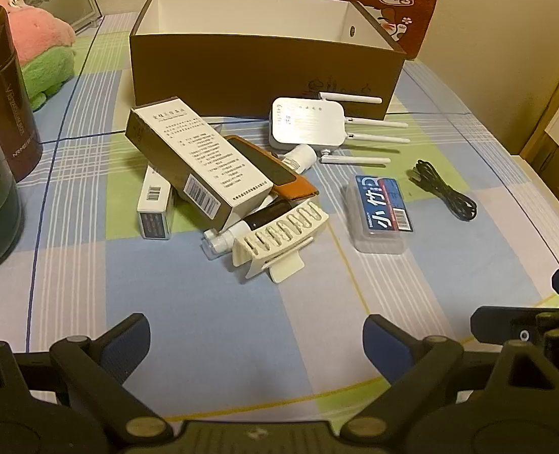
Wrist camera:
Does the camera see the point at 464,80 from a shorter distance than the point at 525,187?
(A) Yes
(B) No
(B) No
Does the camera see the point at 179,110 from a shorter distance than the point at 338,119?
(A) No
(B) Yes
(B) Yes
Does the camera see the point at 389,6 from a shorter distance than the point at 46,206?
(A) No
(B) Yes
(A) No
Looking at this photo, what's the depth of the point at 294,63?
(A) 60.1 in
(B) 31.7 in
(C) 16.7 in
(C) 16.7 in
I'm wondering how far the point at 338,119 is from the point at 294,63.
(A) 5.1 in
(B) 3.4 in
(C) 2.3 in
(B) 3.4 in
